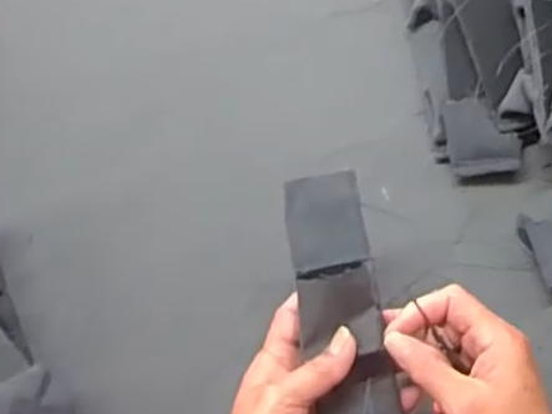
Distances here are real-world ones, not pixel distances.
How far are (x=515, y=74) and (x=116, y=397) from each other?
0.349 metres

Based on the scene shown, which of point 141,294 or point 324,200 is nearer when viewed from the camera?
point 324,200

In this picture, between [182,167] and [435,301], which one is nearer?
[435,301]

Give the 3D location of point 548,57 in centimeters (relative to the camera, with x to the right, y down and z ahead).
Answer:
(18.0, -9.8, 50.8)

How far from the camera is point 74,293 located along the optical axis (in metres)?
0.583

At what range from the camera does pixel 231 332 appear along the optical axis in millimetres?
569

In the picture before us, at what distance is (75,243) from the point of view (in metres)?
0.590

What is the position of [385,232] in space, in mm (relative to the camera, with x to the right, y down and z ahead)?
(78, 18, 562)

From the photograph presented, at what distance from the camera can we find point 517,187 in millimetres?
547

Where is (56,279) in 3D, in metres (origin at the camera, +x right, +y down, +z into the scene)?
(-0.152, 0.051, 0.588)

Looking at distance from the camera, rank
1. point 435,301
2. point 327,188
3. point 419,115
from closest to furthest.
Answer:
point 435,301 < point 327,188 < point 419,115

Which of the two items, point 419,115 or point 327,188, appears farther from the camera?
point 419,115

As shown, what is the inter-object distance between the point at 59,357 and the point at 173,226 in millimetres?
117

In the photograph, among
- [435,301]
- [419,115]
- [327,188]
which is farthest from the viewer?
[419,115]

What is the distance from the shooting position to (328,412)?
45.8 cm

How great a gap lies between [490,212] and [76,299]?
29.6 cm

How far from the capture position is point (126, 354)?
1.870 feet

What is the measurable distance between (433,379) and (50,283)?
30.1 centimetres

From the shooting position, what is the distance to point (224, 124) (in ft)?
1.900

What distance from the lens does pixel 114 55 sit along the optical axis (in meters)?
0.608

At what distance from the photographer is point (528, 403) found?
390mm

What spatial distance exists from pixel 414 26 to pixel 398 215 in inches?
5.51

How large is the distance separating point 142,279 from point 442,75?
0.257 metres
